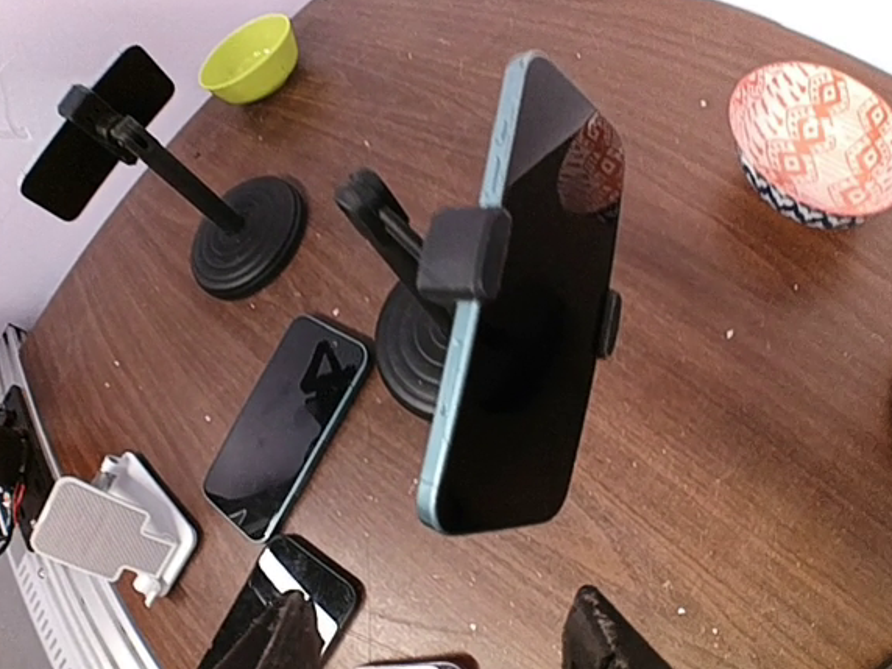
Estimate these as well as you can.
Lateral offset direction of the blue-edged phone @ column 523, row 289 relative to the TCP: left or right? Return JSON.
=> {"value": "right"}
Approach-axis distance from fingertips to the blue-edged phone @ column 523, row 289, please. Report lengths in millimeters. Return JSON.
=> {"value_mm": 77}
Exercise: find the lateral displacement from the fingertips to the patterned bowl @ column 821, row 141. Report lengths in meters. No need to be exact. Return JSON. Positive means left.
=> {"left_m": -0.25}
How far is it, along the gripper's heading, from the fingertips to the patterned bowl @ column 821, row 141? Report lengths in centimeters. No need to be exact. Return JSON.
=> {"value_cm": 23}
